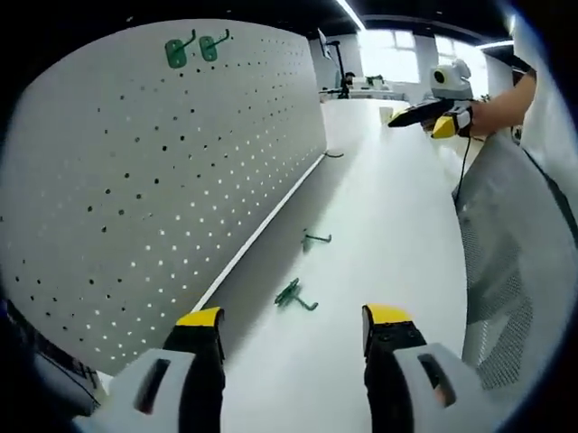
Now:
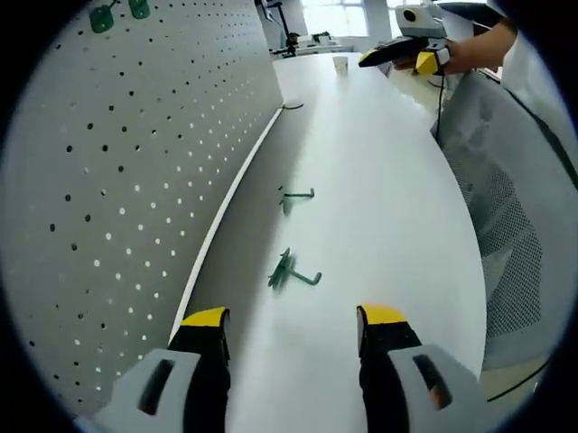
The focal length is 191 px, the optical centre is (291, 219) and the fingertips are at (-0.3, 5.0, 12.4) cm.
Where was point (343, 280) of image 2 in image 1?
[337, 311]
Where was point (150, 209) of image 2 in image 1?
[184, 235]
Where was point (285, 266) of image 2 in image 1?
[292, 291]
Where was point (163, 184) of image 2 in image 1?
[198, 217]
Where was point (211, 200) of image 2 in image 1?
[238, 237]
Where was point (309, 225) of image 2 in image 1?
[321, 264]
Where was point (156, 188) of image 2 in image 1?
[192, 218]
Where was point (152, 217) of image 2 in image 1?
[184, 242]
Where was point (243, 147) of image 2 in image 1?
[280, 189]
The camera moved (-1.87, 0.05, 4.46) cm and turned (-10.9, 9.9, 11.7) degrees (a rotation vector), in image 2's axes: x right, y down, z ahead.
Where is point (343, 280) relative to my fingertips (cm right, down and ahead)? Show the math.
In image 1: (337, 311)
Lens distortion: too large to triangulate
Depth ≈ 17.7 cm
Right of the camera ≈ 5.1 cm
Down from the camera ≈ 5.9 cm
Offset = (right, down, depth) − fingertips = (5.1, 5.9, 17.7) − (-0.3, 5.0, 12.4) = (5.4, 0.9, 5.3) cm
Between the fingers? no
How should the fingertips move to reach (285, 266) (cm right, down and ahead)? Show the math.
In image 1: (292, 291)
Lens distortion: too large to triangulate
Depth ≈ 19.0 cm
Right of the camera = (x − centre x) × depth / focal length = (285 − 291) × 19.0 / 191 = -0.6 cm
Down from the camera = (y − centre y) × depth / focal length = (266 − 219) × 19.0 / 191 = 4.7 cm
Offset = (right, down, depth) − fingertips = (-0.6, 4.7, 19.0) − (-0.3, 5.0, 12.4) = (-0.3, -0.3, 6.6) cm
Between the fingers? no
